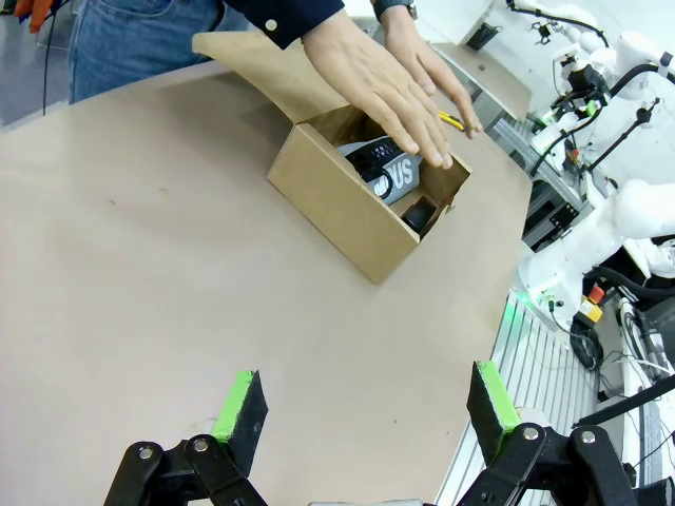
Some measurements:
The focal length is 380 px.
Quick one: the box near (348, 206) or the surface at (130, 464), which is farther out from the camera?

The box near (348, 206)

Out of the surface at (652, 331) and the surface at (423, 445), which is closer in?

The surface at (423, 445)

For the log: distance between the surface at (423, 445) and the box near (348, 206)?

10.3 inches

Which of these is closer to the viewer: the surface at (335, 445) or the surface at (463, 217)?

The surface at (335, 445)

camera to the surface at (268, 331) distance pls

13.5 inches

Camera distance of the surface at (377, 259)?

16.5 inches

